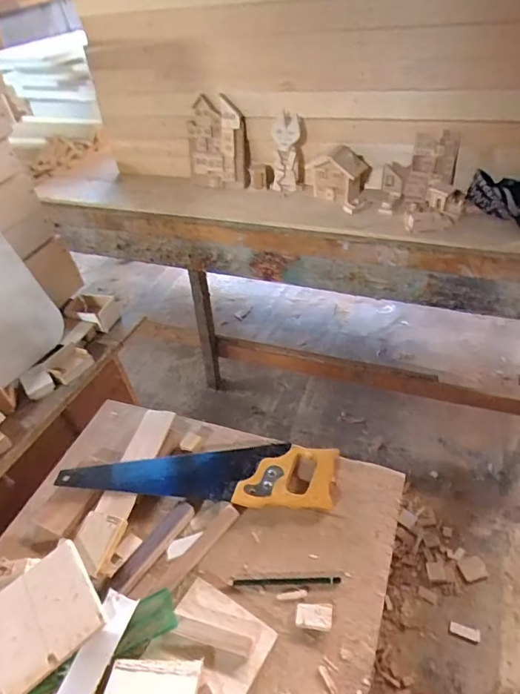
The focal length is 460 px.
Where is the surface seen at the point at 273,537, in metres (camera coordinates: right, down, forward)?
(0.018, 0.255, 0.617)

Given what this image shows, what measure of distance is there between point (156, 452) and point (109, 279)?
6.729 feet

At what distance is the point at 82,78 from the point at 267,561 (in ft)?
6.171

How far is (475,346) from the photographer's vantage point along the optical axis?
1935mm

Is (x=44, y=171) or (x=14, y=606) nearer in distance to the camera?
(x=14, y=606)

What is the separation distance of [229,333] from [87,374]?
4.154 ft

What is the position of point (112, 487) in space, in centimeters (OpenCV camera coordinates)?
(-21.2, 20.2, 66.2)

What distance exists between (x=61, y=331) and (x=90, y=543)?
0.456 metres

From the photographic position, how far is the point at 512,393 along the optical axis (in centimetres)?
173.9

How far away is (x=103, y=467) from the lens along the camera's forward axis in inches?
26.73

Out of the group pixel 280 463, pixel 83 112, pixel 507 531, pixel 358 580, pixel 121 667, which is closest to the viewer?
pixel 121 667

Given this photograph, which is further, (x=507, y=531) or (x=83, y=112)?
(x=83, y=112)

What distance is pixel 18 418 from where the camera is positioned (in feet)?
2.580

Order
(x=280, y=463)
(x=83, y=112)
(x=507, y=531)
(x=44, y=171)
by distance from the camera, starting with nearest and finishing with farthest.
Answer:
1. (x=280, y=463)
2. (x=507, y=531)
3. (x=44, y=171)
4. (x=83, y=112)

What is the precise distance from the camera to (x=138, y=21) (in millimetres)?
1229

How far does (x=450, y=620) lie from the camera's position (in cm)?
119.9

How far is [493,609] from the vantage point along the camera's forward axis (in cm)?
120.1

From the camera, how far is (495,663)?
112.2 centimetres

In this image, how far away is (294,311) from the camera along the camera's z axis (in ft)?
7.094

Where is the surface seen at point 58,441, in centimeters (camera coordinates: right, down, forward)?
(-41.8, 19.6, 95.2)

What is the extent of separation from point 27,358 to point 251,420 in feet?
3.262

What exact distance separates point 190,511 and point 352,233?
0.866m

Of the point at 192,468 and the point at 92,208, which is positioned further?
the point at 92,208
